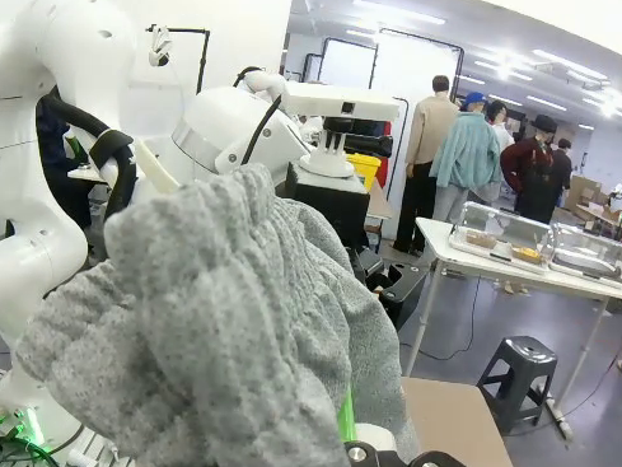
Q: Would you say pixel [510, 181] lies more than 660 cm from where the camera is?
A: No
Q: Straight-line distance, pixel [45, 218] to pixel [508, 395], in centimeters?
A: 215.3
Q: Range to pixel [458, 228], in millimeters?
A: 1904
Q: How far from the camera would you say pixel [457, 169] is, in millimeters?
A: 3710
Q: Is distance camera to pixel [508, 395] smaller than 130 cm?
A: No
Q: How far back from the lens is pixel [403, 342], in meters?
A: 2.761
